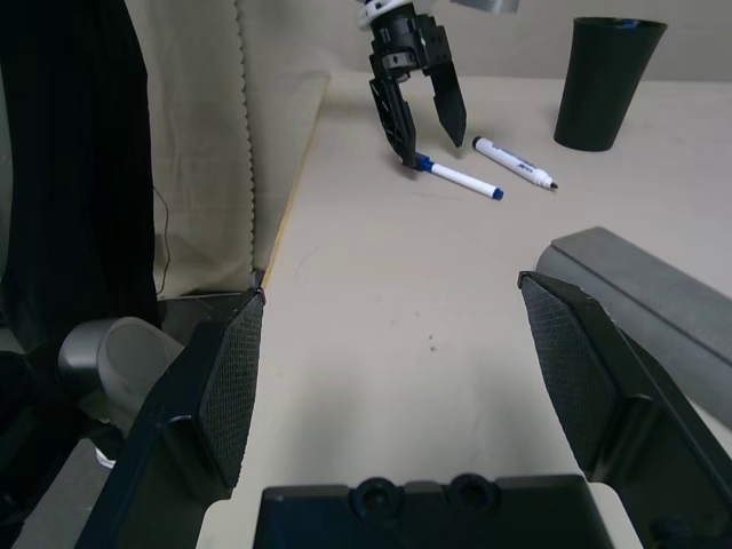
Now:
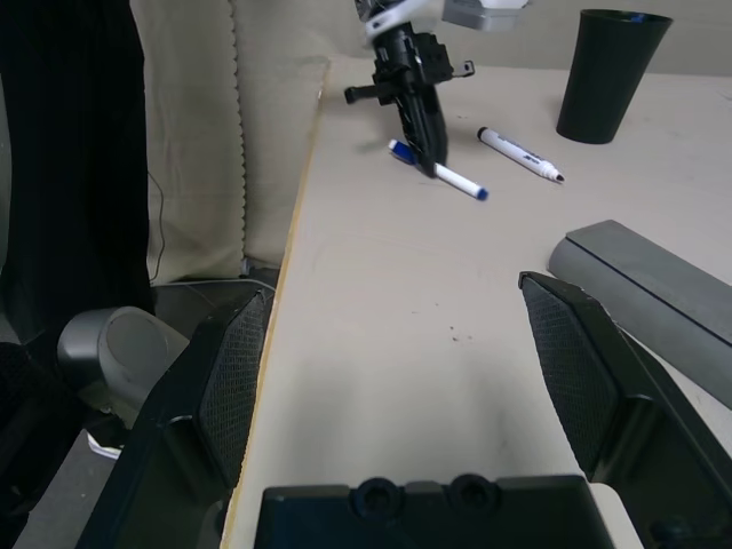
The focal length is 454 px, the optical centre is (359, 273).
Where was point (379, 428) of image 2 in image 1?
[349, 437]
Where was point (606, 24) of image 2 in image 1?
[600, 31]
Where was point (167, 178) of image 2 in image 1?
[177, 193]
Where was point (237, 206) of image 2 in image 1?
[246, 220]
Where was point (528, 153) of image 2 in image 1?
[522, 162]
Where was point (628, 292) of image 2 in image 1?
[613, 299]
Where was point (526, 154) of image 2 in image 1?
[520, 163]
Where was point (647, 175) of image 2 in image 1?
[645, 182]
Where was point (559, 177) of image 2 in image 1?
[553, 185]
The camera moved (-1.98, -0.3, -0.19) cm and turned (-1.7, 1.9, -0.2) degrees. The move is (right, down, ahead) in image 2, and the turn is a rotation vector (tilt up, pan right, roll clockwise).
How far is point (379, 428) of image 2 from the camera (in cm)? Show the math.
Same point in image 1: (349, 437)
Lens distortion: small
Without the rotation = (349, 437) rotated by (1.7, -1.9, 0.2) degrees = (334, 422)
Parallax in x = 334 − 379 = -45 px
Pixels from centre = 334 − 359 = -25 px
Depth = (focal length × move right − pixels from centre × move ahead) ÷ parallax = (454 × (-1.98) − (-25) × (-0.19)) ÷ (-45) = (-898.92 − 4.75) ÷ (-45) = -903.67 ÷ (-45) = 20.1 cm
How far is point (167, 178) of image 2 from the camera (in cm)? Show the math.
Same point in image 1: (177, 193)
Lens distortion: small
Without the rotation = (177, 193) rotated by (1.7, -1.9, 0.2) degrees = (158, 177)
Parallax in x = 158 − 167 = -9 px, too small to triangulate
Estimated depth ≈ 106.0 cm
